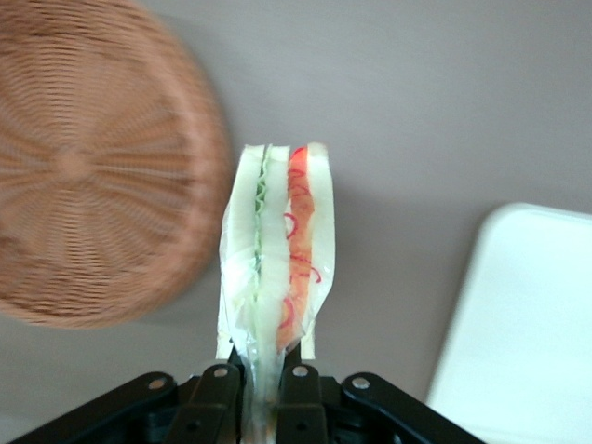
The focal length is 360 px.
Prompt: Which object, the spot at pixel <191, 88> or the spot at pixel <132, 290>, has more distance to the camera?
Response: The spot at pixel <132, 290>

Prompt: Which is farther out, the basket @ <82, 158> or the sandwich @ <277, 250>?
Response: The basket

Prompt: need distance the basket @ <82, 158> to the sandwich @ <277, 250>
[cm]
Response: 27.0 cm

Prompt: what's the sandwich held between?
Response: the black gripper's jaws

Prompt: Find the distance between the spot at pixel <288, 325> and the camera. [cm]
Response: 13.2 cm

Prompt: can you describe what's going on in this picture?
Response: a black gripper is holding a wrapped sandwich wedge with green and reddish-orange filling above a plain grey surface. there's a round woven wicker basket on the left and a white tray-like item with rounded corners on the right, both partly out of frame.

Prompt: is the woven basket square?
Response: no, it's round

